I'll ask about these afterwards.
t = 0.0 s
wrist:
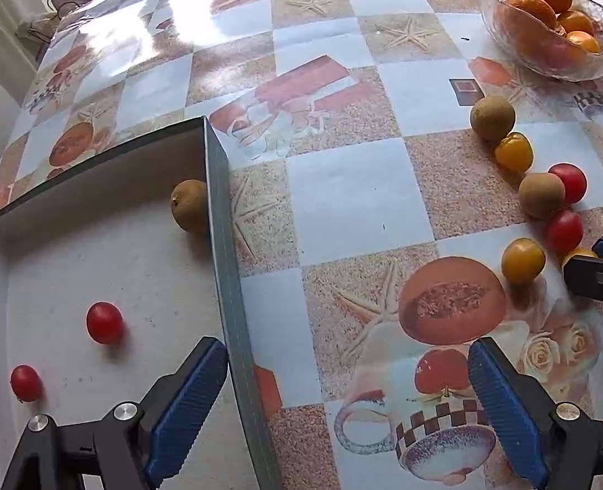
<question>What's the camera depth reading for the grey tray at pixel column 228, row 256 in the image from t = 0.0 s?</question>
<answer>Approximately 157mm.</answer>
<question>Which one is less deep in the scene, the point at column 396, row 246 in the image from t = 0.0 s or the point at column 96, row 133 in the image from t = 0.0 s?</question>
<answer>Looks like the point at column 396, row 246 in the image from t = 0.0 s.</answer>
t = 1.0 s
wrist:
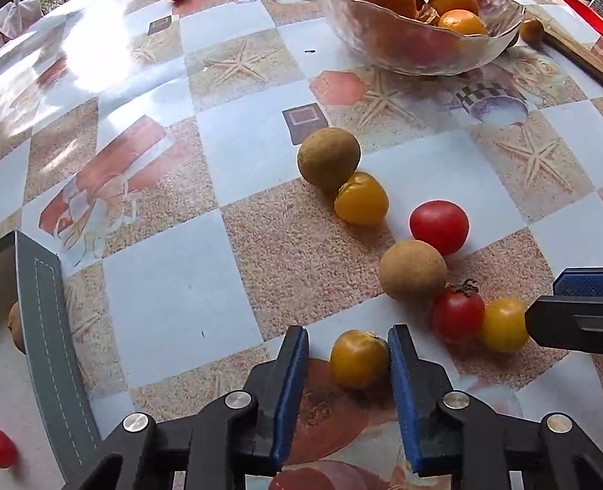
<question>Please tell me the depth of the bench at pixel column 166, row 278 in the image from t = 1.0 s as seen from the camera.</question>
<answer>Looks like 144mm.</answer>
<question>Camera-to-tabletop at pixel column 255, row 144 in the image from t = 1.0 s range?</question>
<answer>Maybe 166mm.</answer>
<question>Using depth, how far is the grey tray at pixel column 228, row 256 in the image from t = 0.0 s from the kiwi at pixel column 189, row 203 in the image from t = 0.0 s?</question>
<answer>32mm or so.</answer>
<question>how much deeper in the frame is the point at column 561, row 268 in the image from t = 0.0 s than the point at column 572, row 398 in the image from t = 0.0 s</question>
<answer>Something like 23mm.</answer>
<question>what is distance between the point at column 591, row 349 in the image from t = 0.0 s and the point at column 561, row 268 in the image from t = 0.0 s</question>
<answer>About 48mm apart.</answer>
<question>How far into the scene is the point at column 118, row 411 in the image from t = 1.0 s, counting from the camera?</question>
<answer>I'd say 123mm.</answer>
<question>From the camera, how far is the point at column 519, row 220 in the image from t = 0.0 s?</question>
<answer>152mm, roughly.</answer>
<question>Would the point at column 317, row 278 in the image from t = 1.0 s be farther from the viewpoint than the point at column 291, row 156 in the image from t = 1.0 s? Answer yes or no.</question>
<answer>No</answer>
